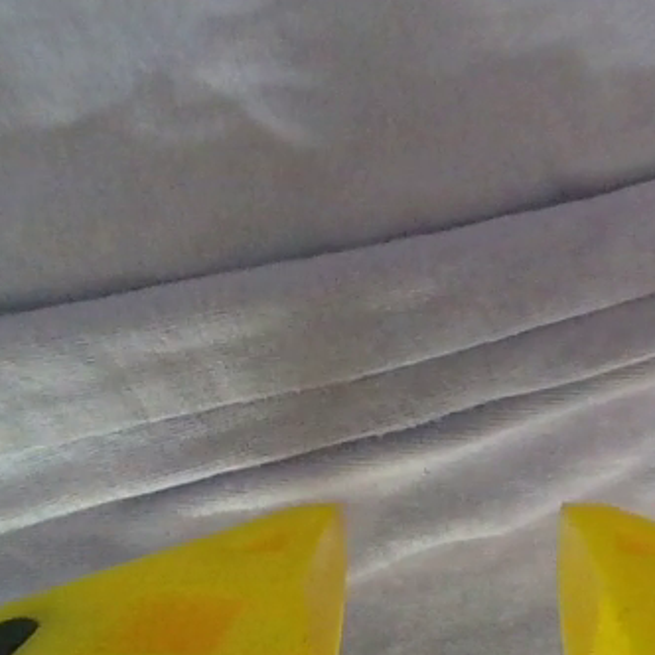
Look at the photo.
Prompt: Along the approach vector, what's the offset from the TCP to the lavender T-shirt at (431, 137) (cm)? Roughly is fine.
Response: 3

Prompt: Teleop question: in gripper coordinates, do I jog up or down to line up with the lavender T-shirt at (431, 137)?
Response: up

